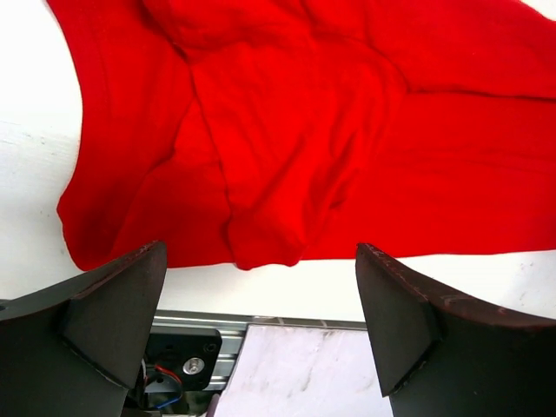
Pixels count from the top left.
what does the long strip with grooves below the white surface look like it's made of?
It looks like metal, probably aluminum.

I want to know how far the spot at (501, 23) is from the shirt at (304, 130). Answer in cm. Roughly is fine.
about 21 cm

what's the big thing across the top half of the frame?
a red piece of fabric, maybe clothing

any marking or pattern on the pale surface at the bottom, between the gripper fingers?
Yes, it has faint greyish marbled streaks.

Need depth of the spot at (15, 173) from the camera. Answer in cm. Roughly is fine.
about 23 cm

